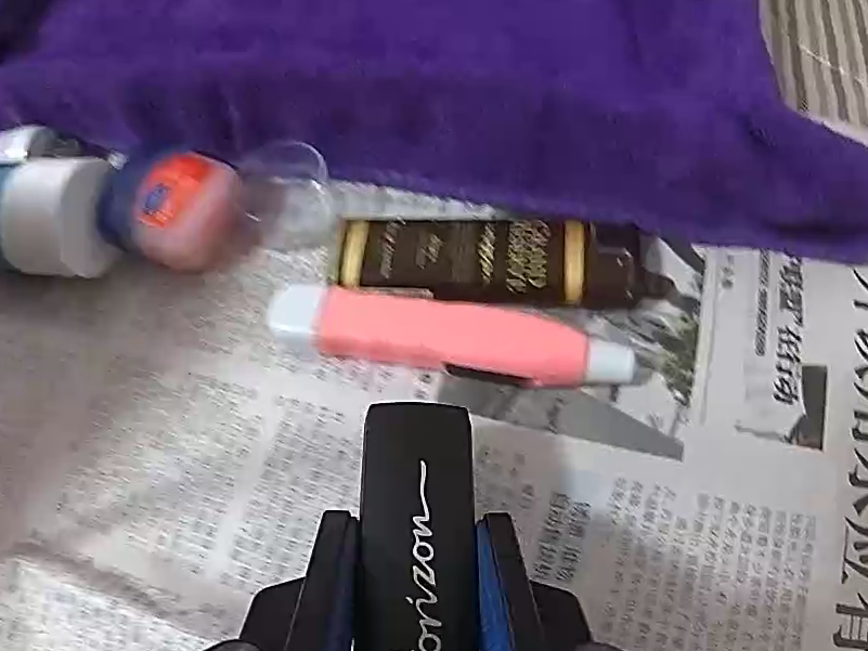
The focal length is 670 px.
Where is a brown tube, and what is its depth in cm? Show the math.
Location: (460, 259)
Edges: (333, 249), (645, 268)
Size in pixels = √((645 − 333)² + (268 − 249)²) = 313 px
Actual size ≈ 8.0 cm
Depth = focal length × actual size ÷ size in pixels = 670 × 8.0 ÷ 313 = 17.1 cm
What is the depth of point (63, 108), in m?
0.19
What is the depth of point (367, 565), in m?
0.11
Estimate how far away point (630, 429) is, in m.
0.15
